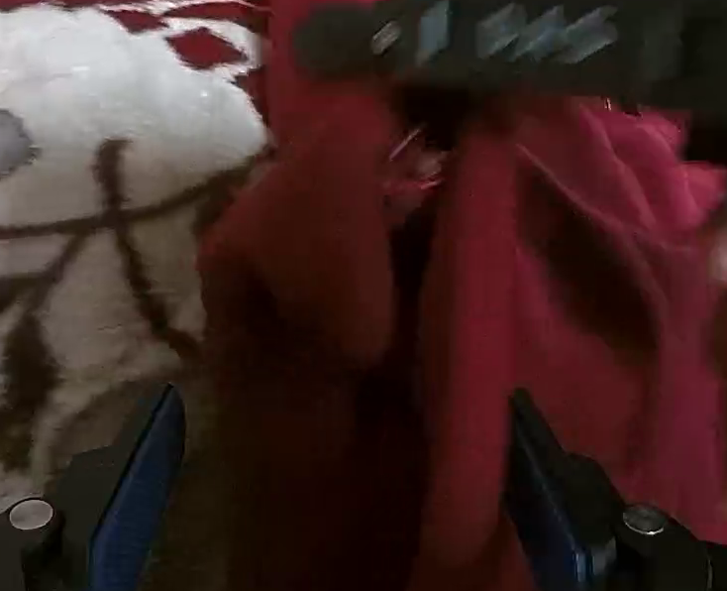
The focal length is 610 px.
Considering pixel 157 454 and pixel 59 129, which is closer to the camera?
pixel 157 454

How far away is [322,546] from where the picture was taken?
12.2 centimetres

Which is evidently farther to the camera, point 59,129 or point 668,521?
point 59,129

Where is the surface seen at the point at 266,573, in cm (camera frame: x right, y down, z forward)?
(-2.0, 6.0, 12.0)

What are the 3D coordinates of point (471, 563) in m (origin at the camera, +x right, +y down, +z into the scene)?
(0.020, 0.049, 0.104)

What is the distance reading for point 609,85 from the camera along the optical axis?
0.240 ft

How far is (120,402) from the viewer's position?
0.128 metres

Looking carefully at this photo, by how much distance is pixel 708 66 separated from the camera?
2.54 inches

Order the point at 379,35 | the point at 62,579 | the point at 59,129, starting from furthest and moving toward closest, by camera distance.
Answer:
the point at 59,129
the point at 379,35
the point at 62,579

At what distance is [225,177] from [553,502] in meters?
0.127

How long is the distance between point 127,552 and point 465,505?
5.7cm

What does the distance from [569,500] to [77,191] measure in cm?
13.5

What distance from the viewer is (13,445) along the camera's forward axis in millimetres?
113

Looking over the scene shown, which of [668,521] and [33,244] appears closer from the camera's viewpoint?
[668,521]

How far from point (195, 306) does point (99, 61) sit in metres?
0.091

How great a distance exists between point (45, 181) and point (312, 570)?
11.7 centimetres

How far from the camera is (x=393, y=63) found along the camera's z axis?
0.312 feet

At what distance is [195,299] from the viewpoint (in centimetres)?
14.8

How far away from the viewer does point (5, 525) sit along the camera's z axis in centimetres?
7.1

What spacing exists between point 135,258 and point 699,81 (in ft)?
0.422

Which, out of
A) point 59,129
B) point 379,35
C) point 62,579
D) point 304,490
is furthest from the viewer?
point 59,129

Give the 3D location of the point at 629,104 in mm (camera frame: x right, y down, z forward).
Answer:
(35, -24, 72)

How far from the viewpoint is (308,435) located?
0.127 metres
